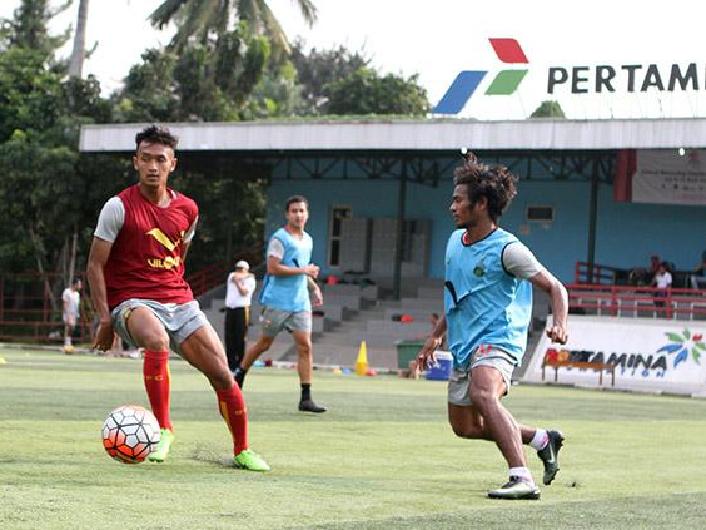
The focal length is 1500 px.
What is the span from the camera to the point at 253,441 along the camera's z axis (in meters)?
11.5

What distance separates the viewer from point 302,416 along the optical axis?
1465 centimetres

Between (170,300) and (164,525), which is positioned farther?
(170,300)

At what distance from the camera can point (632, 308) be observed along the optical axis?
32979 millimetres

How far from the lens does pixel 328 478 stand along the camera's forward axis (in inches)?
358

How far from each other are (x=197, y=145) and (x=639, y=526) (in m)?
34.6

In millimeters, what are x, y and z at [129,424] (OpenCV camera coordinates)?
(-1301, 926, 8701)

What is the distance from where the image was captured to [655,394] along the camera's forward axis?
29128 mm

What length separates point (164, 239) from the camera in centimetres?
937

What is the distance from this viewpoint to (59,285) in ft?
151

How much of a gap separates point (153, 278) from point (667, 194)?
3039cm

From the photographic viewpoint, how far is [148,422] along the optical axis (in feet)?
28.8

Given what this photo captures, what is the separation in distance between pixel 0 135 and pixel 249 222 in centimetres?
871

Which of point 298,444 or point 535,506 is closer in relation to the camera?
point 535,506

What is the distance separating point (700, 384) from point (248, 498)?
23792 mm

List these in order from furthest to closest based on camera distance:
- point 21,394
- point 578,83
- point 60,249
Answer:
point 60,249 > point 578,83 > point 21,394

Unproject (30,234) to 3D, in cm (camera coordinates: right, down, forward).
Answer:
(-971, -91, 4496)

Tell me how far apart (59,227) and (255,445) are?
33.5 meters

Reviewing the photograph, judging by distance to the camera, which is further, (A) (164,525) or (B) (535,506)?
(B) (535,506)

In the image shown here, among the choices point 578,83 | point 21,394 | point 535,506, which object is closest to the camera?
point 535,506

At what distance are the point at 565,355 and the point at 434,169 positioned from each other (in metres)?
13.1

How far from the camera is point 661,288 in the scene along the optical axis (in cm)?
3334

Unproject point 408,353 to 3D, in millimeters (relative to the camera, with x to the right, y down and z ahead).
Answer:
(1206, 1925, 32501)
